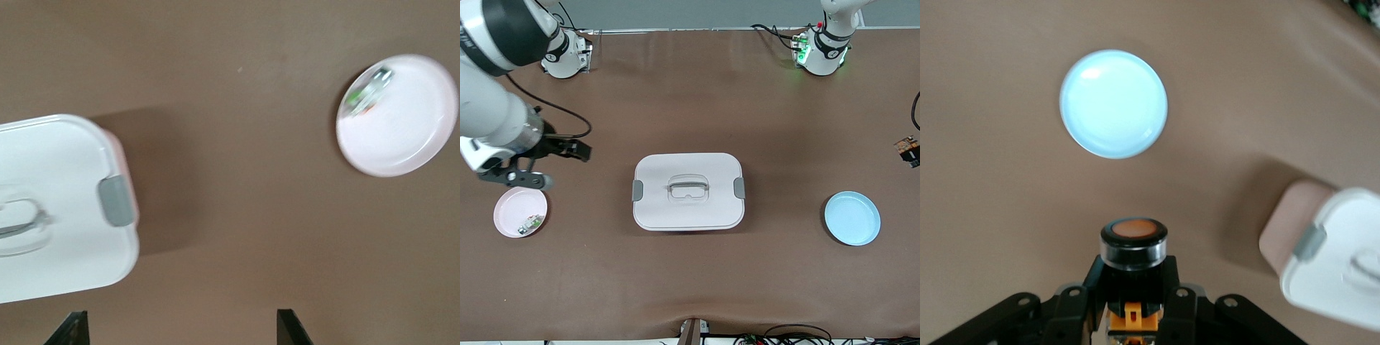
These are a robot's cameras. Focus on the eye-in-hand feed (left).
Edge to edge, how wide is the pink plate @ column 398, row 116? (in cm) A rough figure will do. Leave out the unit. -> 20
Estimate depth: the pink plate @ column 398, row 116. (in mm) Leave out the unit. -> 519
